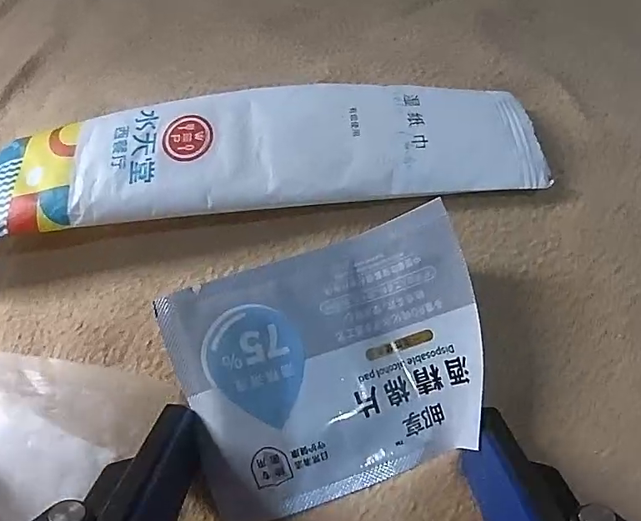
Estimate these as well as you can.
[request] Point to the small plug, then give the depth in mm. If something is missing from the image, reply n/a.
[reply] n/a
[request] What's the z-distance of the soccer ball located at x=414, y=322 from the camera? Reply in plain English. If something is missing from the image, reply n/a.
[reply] n/a
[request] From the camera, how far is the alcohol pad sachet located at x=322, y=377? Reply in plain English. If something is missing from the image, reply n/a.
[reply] The alcohol pad sachet located at x=322, y=377 lies at roughly 109 mm from the camera.
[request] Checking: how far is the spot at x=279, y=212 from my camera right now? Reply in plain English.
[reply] The estimated depth of the spot at x=279, y=212 from the camera is 156 mm.
